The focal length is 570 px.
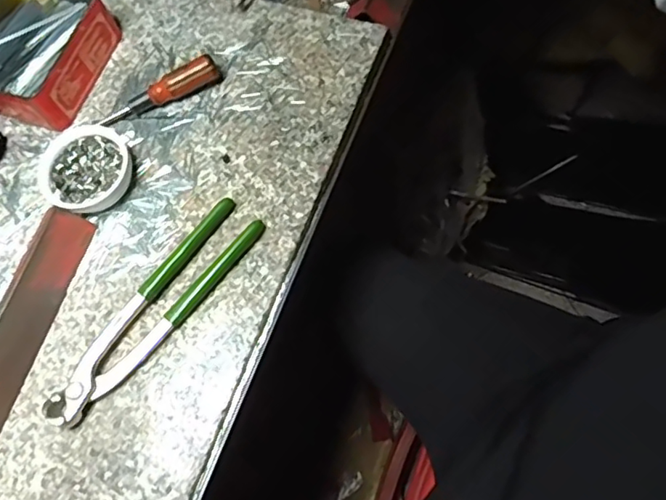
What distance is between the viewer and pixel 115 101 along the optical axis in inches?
19.90

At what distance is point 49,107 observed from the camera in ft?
1.55

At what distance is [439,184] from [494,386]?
51.0 cm

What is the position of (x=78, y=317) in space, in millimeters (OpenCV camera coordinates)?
(-196, 52, 433)

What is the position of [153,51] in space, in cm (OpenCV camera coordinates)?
(-16.6, -18.3, 52.3)

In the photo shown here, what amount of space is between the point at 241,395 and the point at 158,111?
0.843 ft

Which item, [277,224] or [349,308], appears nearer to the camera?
[277,224]

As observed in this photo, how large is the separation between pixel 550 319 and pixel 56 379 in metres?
0.44

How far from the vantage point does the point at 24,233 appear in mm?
466

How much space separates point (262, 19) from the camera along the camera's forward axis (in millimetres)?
521

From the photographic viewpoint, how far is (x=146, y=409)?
0.40 meters

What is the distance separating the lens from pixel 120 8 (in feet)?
1.80

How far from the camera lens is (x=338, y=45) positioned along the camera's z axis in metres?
0.50

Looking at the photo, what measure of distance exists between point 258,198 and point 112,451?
214 mm

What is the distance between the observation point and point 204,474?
1.272 feet

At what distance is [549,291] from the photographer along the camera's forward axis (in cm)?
120.2

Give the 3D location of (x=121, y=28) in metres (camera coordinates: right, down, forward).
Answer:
(-0.201, -0.210, 0.536)

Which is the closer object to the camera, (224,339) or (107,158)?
(224,339)

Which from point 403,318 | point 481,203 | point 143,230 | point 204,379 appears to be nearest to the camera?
point 204,379

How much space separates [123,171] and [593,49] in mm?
1002

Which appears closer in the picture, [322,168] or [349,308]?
[322,168]

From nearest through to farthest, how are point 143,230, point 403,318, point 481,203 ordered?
point 143,230 → point 403,318 → point 481,203

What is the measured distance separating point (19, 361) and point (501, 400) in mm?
400
